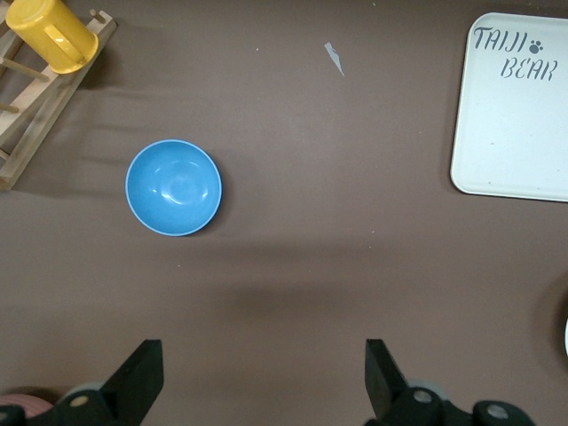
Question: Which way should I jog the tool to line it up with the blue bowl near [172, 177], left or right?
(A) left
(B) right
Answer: A

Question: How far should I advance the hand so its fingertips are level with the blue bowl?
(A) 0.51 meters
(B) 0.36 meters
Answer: B

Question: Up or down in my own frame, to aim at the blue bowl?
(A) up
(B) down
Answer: A

